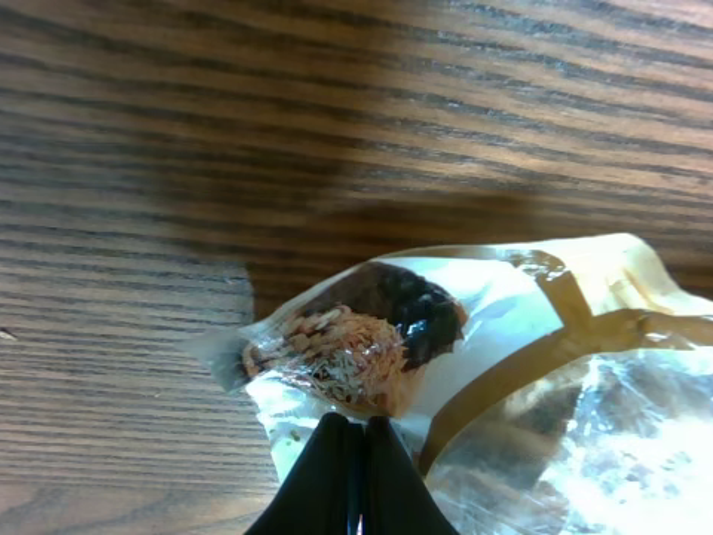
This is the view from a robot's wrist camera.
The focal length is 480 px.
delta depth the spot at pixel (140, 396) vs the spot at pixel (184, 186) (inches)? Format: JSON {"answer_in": 1.0}
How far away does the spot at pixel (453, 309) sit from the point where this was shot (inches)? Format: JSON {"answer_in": 3.3}
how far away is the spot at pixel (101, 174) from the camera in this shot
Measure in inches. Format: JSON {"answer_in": 2.8}
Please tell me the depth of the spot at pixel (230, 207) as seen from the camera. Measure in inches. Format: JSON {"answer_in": 3.0}
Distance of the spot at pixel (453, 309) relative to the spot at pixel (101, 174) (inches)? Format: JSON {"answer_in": 2.4}
